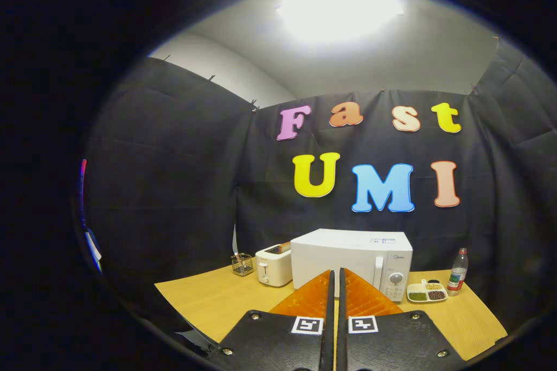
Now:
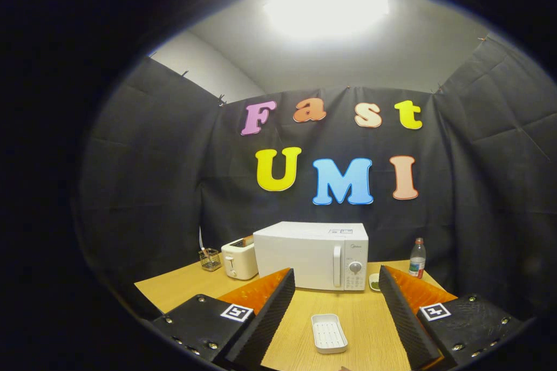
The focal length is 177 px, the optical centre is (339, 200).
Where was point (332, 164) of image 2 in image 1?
[371, 170]
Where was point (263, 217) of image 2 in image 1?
[300, 223]
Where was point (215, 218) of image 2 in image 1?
[250, 223]
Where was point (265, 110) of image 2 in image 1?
[300, 115]
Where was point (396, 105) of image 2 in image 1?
[433, 108]
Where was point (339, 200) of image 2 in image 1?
[379, 208]
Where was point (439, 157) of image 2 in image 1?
[479, 162]
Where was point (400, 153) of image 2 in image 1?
[441, 158]
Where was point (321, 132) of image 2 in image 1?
[359, 137]
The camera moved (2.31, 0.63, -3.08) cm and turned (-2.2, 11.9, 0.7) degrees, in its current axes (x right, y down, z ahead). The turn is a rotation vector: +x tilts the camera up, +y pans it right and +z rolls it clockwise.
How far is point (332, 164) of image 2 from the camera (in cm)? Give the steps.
Same point in image 1: (371, 170)
Lens distortion: too large to triangulate
Depth ~ 102.0 cm
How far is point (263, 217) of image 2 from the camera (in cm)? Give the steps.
Same point in image 1: (300, 223)
Lens distortion: small
With the camera's turn undone = (300, 223) rotated by (2.2, -11.9, -0.7) degrees = (260, 218)
Disparity in x = 260 - 263 = -3 px, too small to triangulate
Depth ~ 101.2 cm
